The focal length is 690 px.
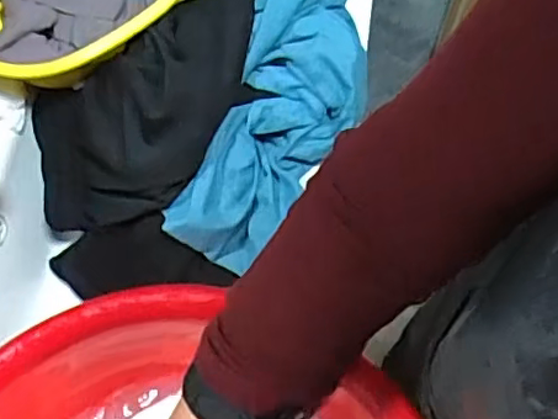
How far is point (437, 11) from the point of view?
0.89 m

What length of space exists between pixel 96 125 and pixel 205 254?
16.3 centimetres

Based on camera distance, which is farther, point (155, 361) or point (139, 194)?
point (139, 194)

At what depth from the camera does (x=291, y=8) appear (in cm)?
63.7

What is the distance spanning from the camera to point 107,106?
657 mm

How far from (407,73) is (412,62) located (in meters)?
0.02

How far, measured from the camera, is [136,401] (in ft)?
1.84

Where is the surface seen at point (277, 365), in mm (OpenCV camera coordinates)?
(-1, 83, 371)

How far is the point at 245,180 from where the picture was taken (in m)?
0.66

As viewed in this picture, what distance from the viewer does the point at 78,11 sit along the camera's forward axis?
2.270 feet

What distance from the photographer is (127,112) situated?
630 mm

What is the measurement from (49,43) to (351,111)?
310 millimetres

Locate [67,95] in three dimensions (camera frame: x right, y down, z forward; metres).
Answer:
(-0.220, -0.118, 0.710)

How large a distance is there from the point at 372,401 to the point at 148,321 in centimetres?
16.6

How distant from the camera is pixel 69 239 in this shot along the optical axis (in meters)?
0.79

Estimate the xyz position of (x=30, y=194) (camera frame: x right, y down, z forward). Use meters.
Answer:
(-0.276, -0.018, 0.761)

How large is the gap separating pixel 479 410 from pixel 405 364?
0.644ft

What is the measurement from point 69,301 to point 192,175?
0.26 m

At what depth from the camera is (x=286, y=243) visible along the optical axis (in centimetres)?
37.8
